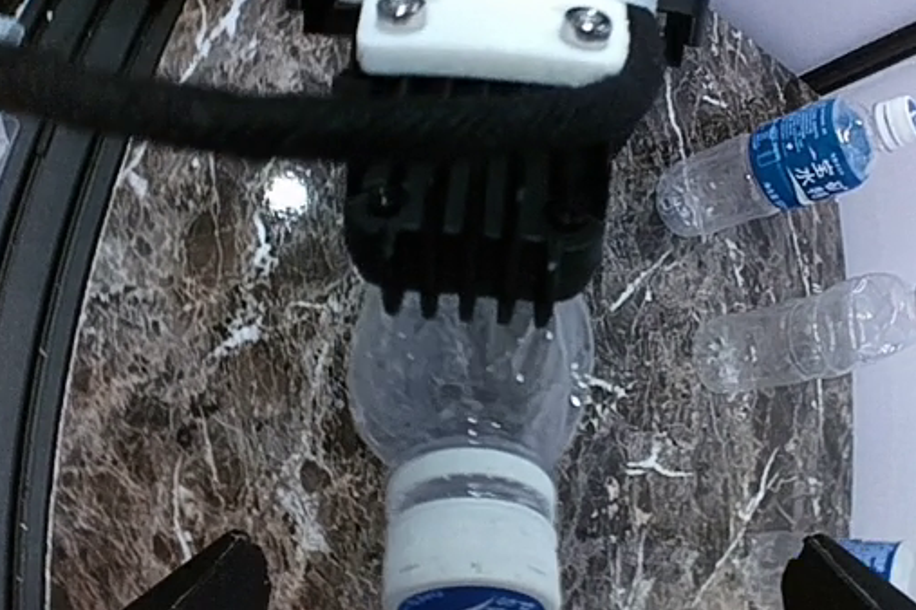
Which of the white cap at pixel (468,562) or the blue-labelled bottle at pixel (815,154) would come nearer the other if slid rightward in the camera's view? the white cap
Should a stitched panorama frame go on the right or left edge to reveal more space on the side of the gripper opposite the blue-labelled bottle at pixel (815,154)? left
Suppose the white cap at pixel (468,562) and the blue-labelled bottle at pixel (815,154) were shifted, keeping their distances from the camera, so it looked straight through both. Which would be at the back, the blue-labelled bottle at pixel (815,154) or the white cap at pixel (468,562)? the blue-labelled bottle
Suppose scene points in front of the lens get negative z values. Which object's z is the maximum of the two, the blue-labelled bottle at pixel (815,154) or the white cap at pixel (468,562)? the white cap
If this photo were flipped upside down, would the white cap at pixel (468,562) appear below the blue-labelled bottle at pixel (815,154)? no
